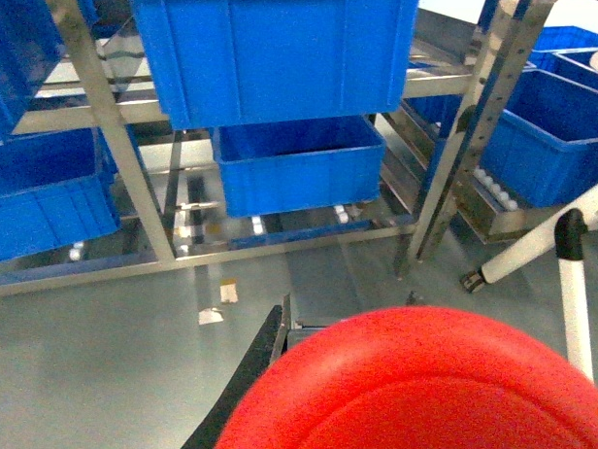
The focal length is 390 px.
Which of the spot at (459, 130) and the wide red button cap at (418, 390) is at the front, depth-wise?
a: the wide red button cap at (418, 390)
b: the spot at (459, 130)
a
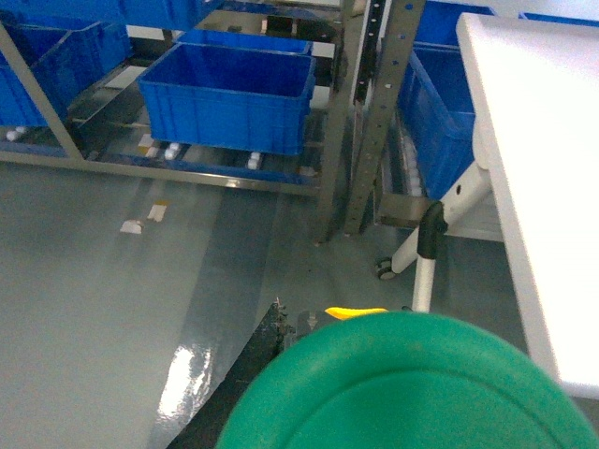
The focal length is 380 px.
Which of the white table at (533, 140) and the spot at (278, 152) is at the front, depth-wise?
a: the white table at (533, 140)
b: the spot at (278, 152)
a
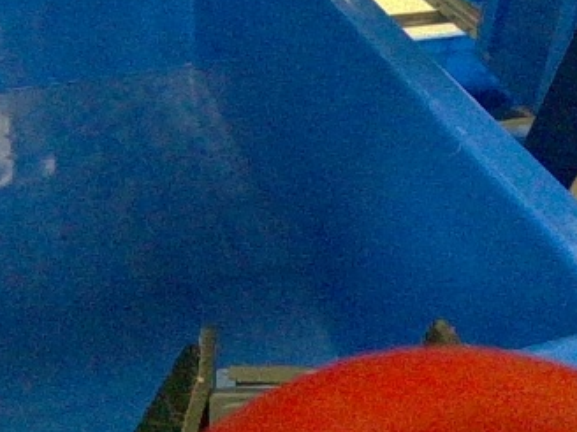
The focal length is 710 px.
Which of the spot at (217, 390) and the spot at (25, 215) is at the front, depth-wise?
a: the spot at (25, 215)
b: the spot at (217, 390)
b
